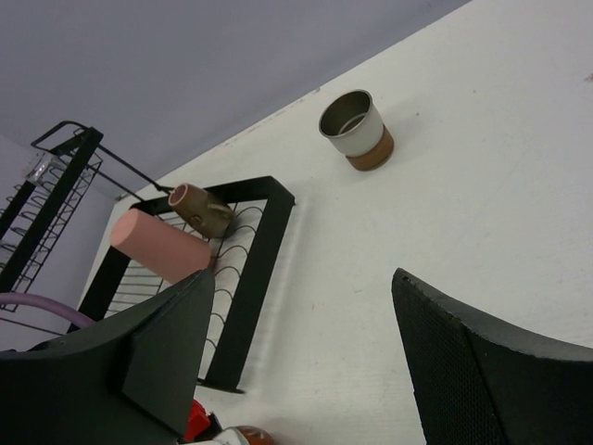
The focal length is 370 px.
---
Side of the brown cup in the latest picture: left.
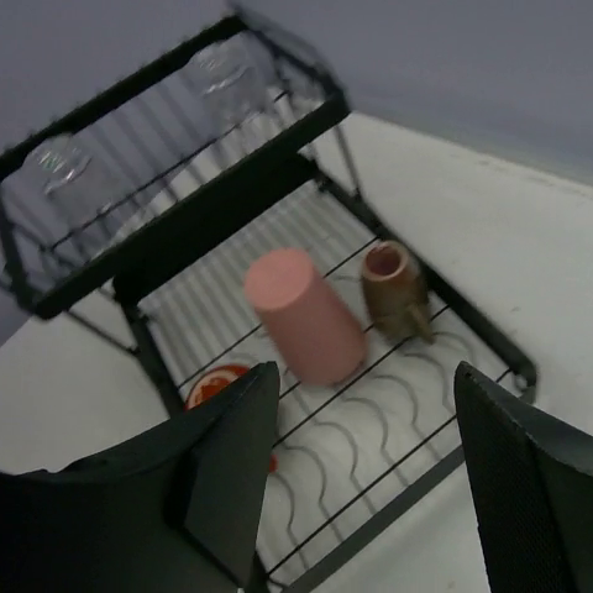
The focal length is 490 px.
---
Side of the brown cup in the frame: right.
